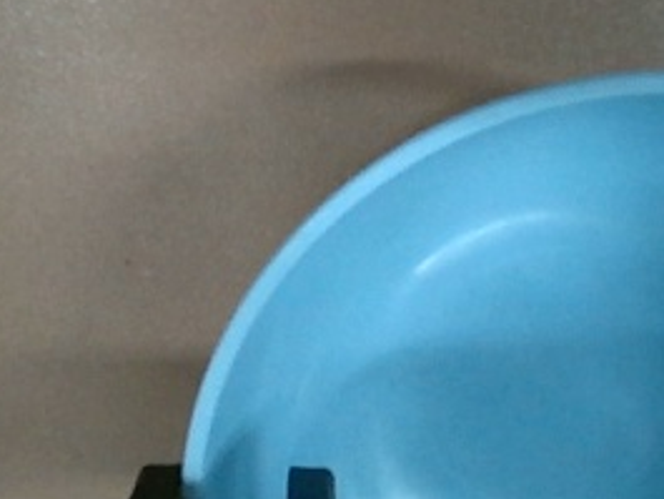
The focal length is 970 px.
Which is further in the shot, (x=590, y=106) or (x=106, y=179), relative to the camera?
(x=106, y=179)

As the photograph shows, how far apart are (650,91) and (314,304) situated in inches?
2.52

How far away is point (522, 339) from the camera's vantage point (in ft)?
0.59

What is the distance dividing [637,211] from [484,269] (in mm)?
28

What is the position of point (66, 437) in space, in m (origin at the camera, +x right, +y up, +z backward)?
(-0.054, -0.038, -0.197)

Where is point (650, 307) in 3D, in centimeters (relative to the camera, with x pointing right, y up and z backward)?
(5.7, -1.0, -17.8)

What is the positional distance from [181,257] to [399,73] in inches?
2.14

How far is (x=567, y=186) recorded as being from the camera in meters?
0.17

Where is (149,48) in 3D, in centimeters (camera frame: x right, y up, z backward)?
(-3.4, 3.7, -17.7)

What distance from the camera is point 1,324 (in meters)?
0.19

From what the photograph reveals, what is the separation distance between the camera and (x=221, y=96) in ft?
0.59

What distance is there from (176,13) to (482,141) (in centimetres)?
6.1

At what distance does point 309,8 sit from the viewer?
175 millimetres

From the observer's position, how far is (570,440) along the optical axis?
18.7cm

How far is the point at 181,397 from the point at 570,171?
88mm

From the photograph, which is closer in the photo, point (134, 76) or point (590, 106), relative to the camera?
point (590, 106)

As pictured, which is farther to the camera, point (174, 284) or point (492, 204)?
point (174, 284)

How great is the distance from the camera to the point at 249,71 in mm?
178

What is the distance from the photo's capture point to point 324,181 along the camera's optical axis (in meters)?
0.18

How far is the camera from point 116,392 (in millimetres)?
195

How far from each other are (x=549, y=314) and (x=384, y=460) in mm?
41
